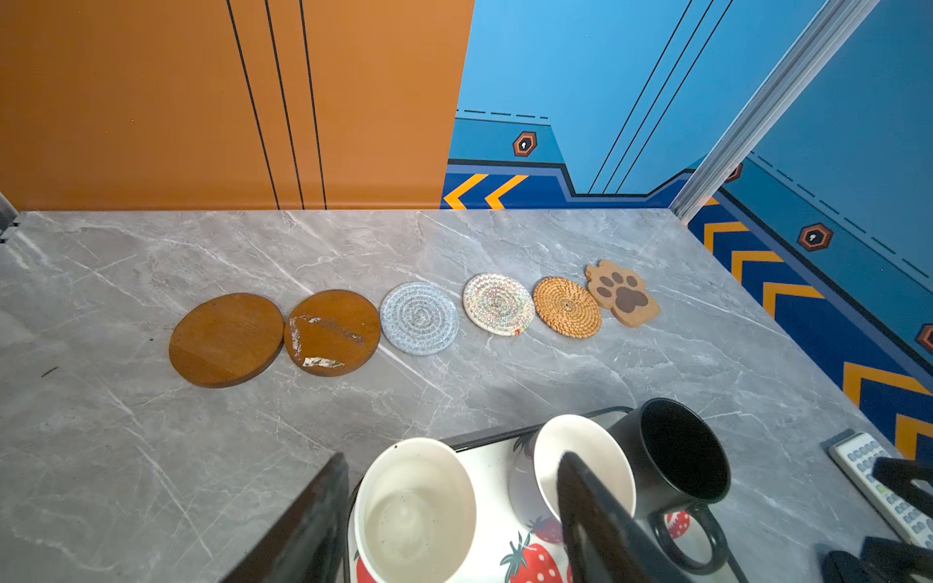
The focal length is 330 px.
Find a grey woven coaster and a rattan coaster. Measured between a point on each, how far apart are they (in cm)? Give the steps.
Grey woven coaster: at (419, 317), depth ≈ 43.1 cm
Rattan coaster: at (568, 308), depth ≈ 49.3 cm
Gap in the image plane ≈ 21.8 cm
Depth gap = 49.3 - 43.1 = 6.2 cm
Distance = sqrt(gap in the image plane^2 + depth gap^2) = sqrt(21.8^2 + 6.2^2) = 22.7 cm
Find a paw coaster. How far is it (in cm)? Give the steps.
Pixel: (617, 288)
Edges: (599, 262), (643, 323)
Span in pixels = sqrt((643 - 599)^2 + (323 - 262)^2) = 75 px
Actual span ≈ 11.8 cm
Distance = focal length * actual span / span in pixels = 330 * 11.8 / 75 = 51.9 cm
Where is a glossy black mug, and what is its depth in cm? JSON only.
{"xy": [672, 448], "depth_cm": 33.1}
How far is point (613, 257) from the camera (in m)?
0.601
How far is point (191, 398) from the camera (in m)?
0.328
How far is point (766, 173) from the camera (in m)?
0.635
